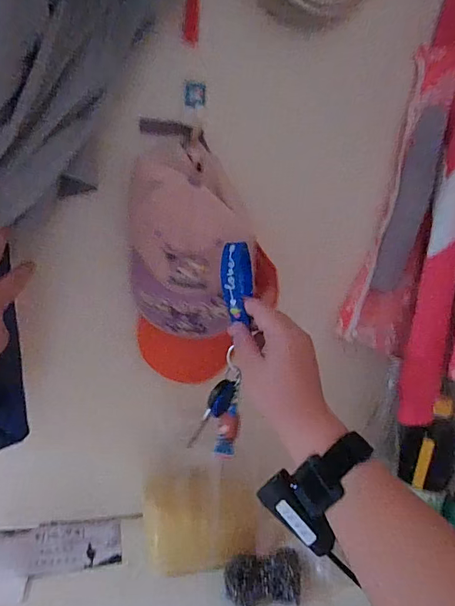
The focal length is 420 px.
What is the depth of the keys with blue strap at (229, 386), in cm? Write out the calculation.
Edge pixels: (248, 250), (214, 449)
Actual size ≈ 19.4 cm
Size in the image = √((248 - 214)² + (449 - 250)²) = 202 px
Depth = focal length × actual size / size in the image = 420 × 19.4 / 202 = 40.3 cm
